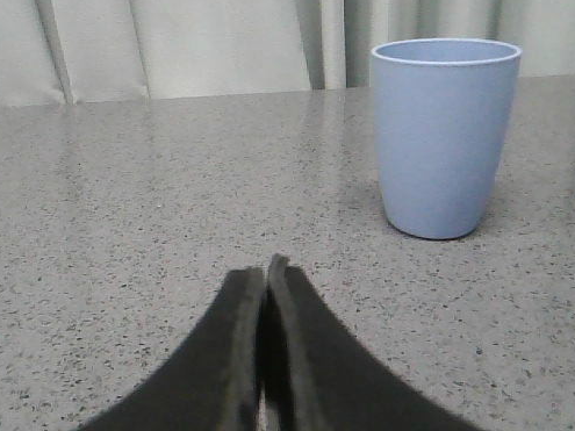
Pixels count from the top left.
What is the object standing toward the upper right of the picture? A light blue cup
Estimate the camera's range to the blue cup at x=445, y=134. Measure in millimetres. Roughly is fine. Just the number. 297
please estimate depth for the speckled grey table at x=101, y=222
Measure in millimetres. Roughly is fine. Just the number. 368
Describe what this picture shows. A light blue cup stands on a speckled grey surface in front of a pale backdrop, with a dark, pointed, blurry shape at the bottom edge.
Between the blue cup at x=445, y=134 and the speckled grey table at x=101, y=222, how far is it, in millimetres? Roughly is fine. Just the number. 220
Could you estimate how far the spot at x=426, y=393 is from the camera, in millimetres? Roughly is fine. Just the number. 227
